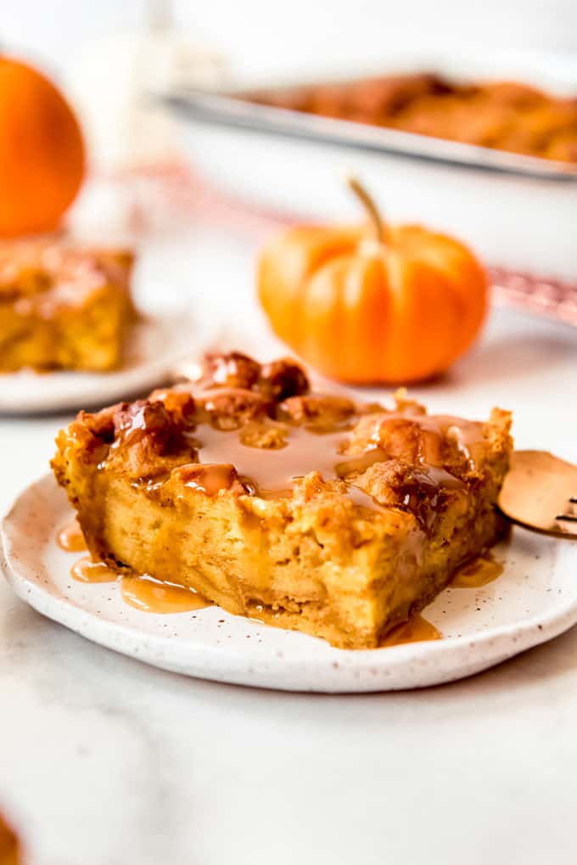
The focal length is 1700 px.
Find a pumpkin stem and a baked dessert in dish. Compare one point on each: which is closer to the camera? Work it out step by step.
Pumpkin stem: at (369, 209), depth ≈ 53.6 cm
Baked dessert in dish: at (287, 495), depth ≈ 37.8 cm
Depths: 37.8 < 53.6
Closer: baked dessert in dish
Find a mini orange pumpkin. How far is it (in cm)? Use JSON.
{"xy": [372, 299], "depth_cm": 52.5}
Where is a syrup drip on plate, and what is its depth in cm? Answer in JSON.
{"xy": [160, 596], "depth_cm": 38.9}
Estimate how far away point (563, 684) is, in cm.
36.8
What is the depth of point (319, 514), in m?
0.36
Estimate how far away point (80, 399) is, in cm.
51.4
